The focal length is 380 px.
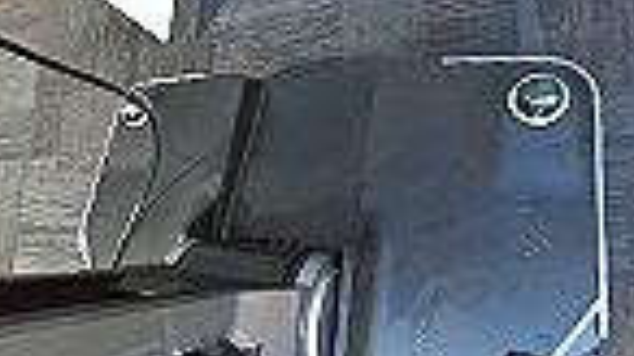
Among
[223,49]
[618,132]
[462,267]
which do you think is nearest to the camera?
[462,267]

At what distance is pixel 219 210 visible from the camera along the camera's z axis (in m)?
0.524

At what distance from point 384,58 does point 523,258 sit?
1.767 feet

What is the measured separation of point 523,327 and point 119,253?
52.8 centimetres

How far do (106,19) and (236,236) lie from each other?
0.937 m

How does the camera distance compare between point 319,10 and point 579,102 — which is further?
point 319,10

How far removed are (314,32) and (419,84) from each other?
0.469 m

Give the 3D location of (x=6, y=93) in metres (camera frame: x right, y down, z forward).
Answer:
(-0.984, -0.268, 1.193)

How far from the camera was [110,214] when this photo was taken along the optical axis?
58.0 centimetres

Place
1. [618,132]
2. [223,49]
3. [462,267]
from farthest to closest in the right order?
[223,49]
[618,132]
[462,267]

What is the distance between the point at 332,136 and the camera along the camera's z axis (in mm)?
535

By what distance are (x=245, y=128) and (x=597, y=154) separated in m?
0.437

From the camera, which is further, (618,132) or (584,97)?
(618,132)

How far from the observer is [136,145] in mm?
602

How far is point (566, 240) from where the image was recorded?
1.240ft

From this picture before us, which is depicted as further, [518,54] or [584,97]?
[518,54]

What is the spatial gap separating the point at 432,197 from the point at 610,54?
0.521 metres

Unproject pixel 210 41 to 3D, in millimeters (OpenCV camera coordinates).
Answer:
(-269, -346, 963)

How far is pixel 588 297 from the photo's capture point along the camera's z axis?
36.0 cm

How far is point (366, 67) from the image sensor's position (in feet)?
2.666

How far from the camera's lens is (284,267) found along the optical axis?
376 mm

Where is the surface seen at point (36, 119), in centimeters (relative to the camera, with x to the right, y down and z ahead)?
(-83.4, -17.4, 112.1)

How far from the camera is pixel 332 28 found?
859 millimetres
